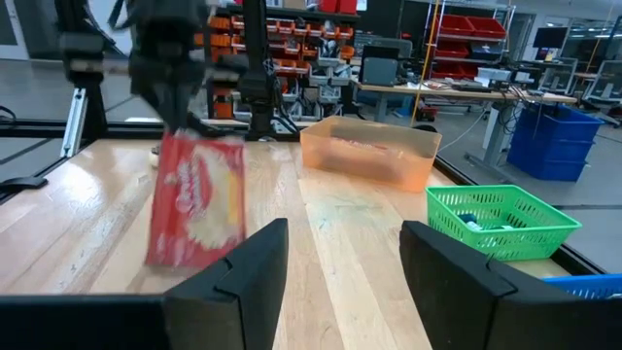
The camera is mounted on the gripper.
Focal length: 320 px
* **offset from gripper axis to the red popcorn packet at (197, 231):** Left 13.2 centimeters, then down 11.5 centimeters.
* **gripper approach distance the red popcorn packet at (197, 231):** 19.2 centimeters.
